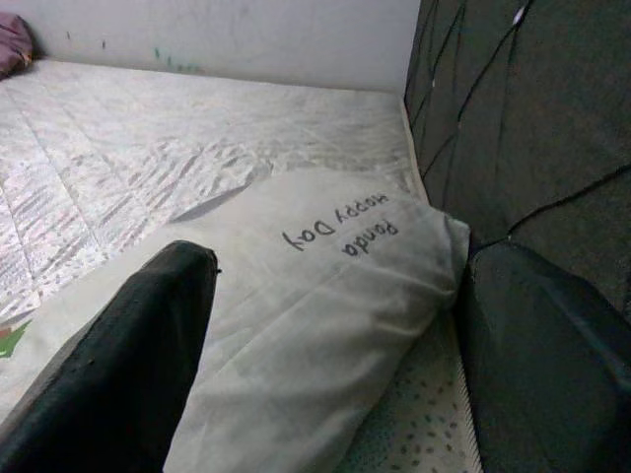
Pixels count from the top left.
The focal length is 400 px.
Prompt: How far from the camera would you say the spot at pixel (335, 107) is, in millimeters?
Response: roughly 1145mm

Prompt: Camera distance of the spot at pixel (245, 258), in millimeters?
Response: roughly 376mm

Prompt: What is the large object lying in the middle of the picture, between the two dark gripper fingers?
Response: A white pillow

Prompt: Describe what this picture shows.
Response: Two dark gripper fingers reach over a white pillow with upside-down writing on it, on a light patterned bed beside a dark upright panel with black cords across it.

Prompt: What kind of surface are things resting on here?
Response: They are resting on a light, patterned mattress or bed.

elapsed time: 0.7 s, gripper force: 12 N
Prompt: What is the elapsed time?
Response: 0.7 s

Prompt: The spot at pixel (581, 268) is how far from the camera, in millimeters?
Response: roughly 280mm

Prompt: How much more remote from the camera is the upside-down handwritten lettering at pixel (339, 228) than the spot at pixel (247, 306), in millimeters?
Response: roughly 89mm

